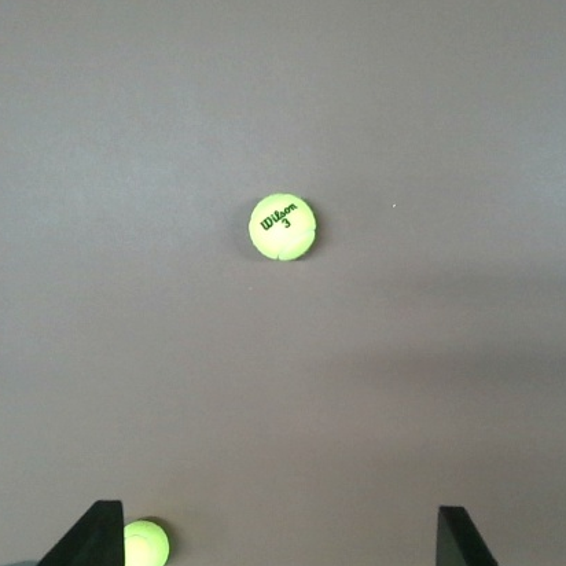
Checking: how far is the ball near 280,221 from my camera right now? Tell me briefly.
From the lens, the ball near 280,221 is about 52.8 cm away.
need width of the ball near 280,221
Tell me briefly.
The ball near 280,221 is roughly 6.7 cm across.
